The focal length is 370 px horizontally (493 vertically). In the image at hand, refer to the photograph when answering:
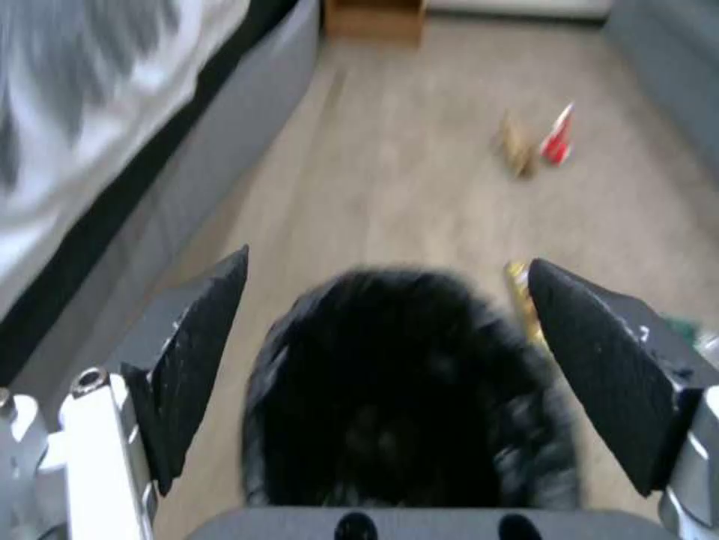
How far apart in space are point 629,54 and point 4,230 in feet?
6.10

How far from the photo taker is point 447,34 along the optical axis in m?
1.60

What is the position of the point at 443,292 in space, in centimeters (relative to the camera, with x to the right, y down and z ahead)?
(8.8, 1.9, 38.6)

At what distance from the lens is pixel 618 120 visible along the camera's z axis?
3.928 ft

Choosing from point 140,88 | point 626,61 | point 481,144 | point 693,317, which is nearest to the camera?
point 140,88

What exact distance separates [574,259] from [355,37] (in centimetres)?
114.0

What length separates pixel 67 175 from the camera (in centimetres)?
39.1

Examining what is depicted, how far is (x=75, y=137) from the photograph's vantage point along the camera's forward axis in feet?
1.31

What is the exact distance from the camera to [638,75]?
4.428 feet

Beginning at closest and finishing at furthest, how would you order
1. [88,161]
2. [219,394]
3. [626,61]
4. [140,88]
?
[88,161]
[140,88]
[219,394]
[626,61]

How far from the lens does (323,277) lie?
0.76 metres

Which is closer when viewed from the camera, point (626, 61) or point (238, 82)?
point (238, 82)

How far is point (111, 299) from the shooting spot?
1.970 ft

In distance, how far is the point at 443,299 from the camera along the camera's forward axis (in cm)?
38.7

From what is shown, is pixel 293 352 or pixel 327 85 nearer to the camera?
pixel 293 352

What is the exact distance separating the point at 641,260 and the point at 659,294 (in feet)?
0.25

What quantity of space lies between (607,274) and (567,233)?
4.48 inches

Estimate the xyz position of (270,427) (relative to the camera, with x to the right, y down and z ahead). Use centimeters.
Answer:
(-7.8, 10.4, 31.7)

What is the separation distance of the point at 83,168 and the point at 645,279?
1013 mm

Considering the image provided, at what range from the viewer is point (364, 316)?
40.3 centimetres

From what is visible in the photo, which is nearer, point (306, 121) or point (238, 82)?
point (238, 82)

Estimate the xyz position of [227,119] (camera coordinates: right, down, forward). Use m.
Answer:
(-0.313, -0.263, 0.854)

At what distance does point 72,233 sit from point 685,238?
3.975ft
